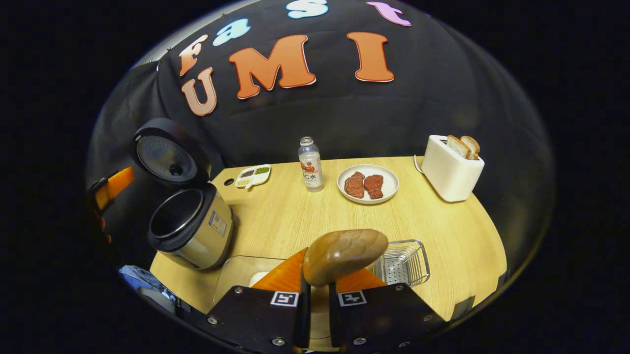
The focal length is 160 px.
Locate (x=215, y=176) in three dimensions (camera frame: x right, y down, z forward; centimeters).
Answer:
(-64.3, -2.9, 86.5)

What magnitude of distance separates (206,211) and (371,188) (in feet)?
1.519

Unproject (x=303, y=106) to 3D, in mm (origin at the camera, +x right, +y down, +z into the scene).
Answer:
(-53, -352, 598)

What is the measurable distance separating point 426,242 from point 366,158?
19.19 inches

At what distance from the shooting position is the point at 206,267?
0.255m

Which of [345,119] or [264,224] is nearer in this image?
[264,224]

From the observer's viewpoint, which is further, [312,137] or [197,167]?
[312,137]

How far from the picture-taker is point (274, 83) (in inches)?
20.86

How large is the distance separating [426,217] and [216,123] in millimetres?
990

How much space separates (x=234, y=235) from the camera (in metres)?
0.405

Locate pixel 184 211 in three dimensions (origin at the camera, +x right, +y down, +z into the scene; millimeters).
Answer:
(-304, 82, 265)

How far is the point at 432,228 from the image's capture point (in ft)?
1.002

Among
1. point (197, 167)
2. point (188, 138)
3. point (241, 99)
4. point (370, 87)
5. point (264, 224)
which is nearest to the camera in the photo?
point (188, 138)

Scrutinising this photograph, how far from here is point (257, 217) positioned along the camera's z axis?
0.468 meters

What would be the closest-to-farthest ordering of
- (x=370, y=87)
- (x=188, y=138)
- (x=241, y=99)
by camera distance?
(x=188, y=138), (x=370, y=87), (x=241, y=99)

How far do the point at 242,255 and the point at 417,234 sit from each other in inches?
17.48

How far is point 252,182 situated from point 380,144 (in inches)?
23.56

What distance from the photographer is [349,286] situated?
0.255 ft

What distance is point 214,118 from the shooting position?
0.640 metres

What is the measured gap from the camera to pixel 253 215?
0.478 m

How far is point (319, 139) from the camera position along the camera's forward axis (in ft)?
2.279

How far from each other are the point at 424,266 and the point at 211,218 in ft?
1.577

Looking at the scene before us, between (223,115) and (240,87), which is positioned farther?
(223,115)
